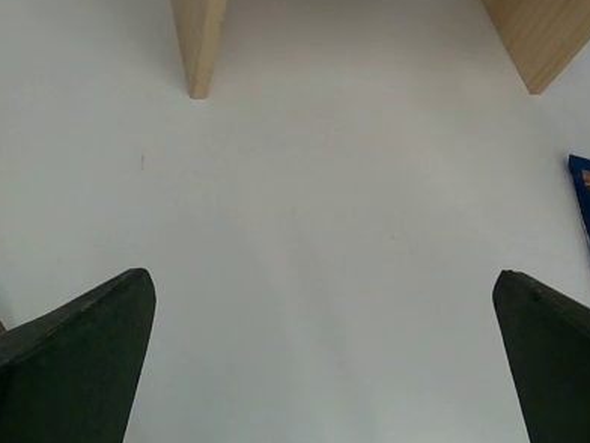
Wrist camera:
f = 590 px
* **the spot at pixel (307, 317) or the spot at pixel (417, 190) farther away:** the spot at pixel (417, 190)
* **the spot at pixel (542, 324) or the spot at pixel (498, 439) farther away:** the spot at pixel (498, 439)
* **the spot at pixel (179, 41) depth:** 54 cm
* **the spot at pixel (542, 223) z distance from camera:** 56 cm
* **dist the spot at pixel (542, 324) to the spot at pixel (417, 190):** 43 cm
